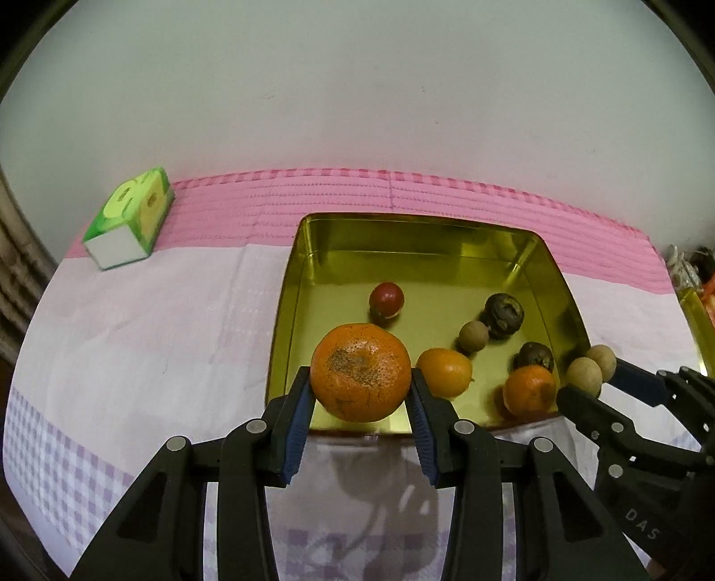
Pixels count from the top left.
1. If I drew a straight line from the spot at (475, 105) to the spot at (218, 328), how long would it be?
(1) 30.8 inches
(2) 15.3 inches
2
2. The spot at (276, 355) vs the spot at (289, 80), which is nearer the lens?
(1) the spot at (276, 355)
(2) the spot at (289, 80)
1
3. Okay, the spot at (192, 356) versus the spot at (350, 255): which one's closer to the camera?
(1) the spot at (350, 255)
(2) the spot at (192, 356)
2
4. Let me know the depth of the spot at (218, 328).
(1) 5.6 inches
(2) 8.4 inches
2
5. Could you check if the spot at (533, 194) is closer to the camera than 5.8 inches?
(1) Yes
(2) No
2
6. Is the spot at (475, 105) less than 7.6 inches from the camera?
(1) Yes
(2) No
2
7. Q: distance between the spot at (533, 194) and the spot at (192, 356)?
(1) 10.7 inches
(2) 5.9 inches
(3) 19.5 inches
(4) 35.6 inches
3
